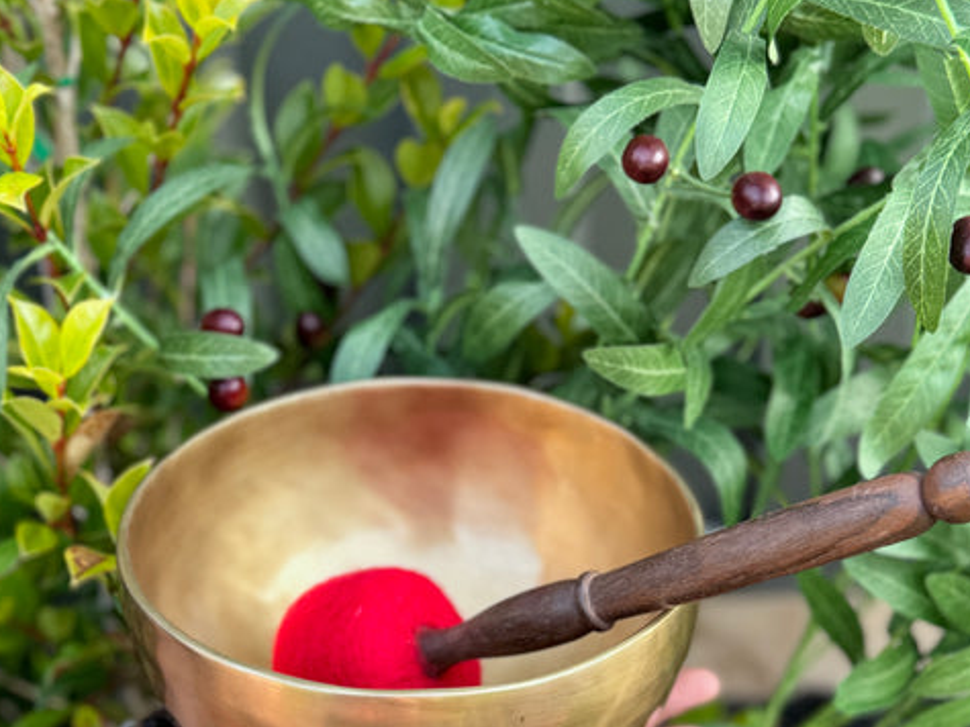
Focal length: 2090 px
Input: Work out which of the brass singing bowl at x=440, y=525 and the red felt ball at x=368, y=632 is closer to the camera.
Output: Closer: the red felt ball
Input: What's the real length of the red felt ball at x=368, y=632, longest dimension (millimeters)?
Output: Around 56 millimeters long.
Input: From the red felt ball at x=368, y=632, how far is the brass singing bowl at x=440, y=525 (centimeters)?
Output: Around 10.8 centimeters, point to point.
